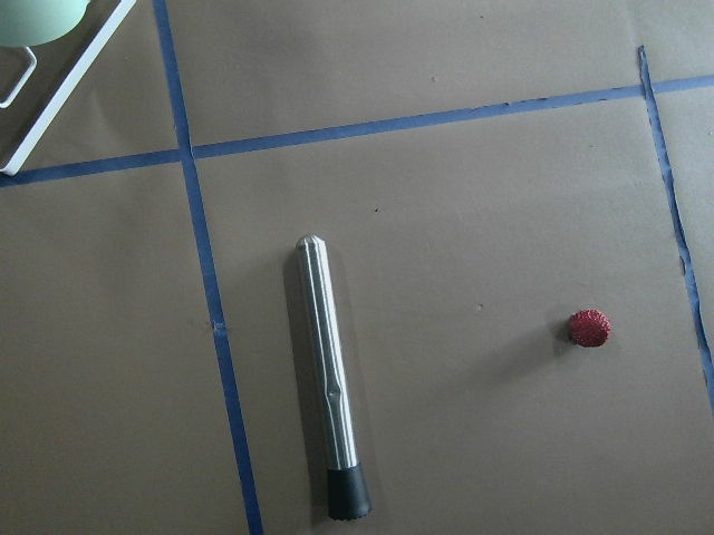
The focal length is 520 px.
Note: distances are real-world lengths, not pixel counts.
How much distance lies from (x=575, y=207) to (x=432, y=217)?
126 millimetres

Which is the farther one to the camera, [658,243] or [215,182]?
[658,243]

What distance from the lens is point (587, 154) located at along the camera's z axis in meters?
0.447

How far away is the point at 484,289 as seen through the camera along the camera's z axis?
42.3 centimetres

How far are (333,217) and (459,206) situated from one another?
104mm

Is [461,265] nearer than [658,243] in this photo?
Yes

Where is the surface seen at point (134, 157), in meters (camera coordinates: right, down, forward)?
(-0.167, -0.084, 0.387)

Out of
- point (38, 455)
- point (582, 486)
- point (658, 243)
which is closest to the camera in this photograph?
point (38, 455)

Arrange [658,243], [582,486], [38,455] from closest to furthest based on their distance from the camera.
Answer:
[38,455]
[582,486]
[658,243]

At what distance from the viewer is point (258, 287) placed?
39.5 cm

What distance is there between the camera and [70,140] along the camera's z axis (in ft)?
1.249

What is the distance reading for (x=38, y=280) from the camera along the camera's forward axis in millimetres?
370

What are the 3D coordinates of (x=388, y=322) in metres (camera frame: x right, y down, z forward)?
(0.025, 0.041, 0.409)

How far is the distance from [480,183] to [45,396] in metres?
0.366

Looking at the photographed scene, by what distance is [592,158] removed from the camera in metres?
0.448

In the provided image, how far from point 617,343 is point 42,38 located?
469 mm

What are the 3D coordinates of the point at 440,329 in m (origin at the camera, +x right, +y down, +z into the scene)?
(0.066, 0.047, 0.415)

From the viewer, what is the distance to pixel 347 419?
38.4 cm

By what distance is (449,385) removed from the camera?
1.354ft

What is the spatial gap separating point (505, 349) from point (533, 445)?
0.080 meters

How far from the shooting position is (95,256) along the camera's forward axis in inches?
14.86

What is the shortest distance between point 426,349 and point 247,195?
185mm

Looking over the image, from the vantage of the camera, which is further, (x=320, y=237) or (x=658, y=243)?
(x=658, y=243)
